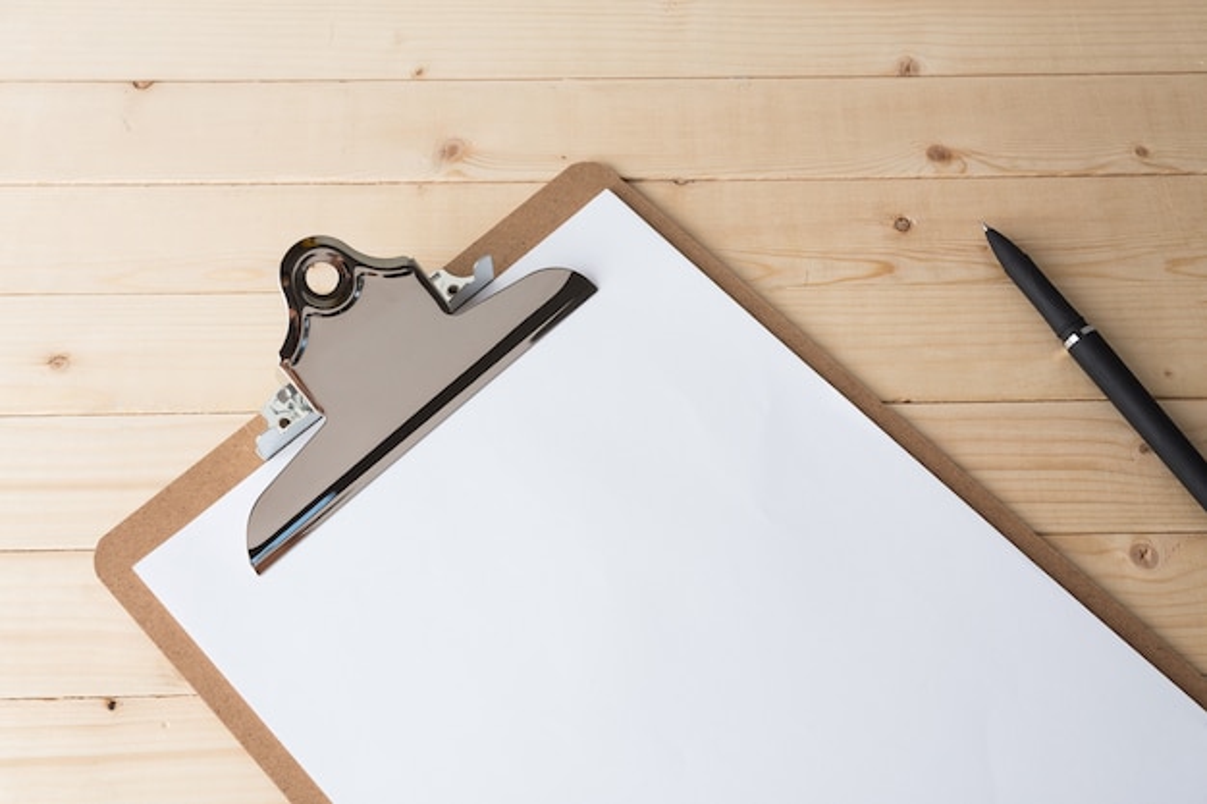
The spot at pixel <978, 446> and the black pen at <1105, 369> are 5 cm apart.
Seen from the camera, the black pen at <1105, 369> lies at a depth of 65 cm.
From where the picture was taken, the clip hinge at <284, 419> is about 63 cm away.
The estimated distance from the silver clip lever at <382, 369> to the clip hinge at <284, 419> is 4 cm.
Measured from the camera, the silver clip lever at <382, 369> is 63 cm away.
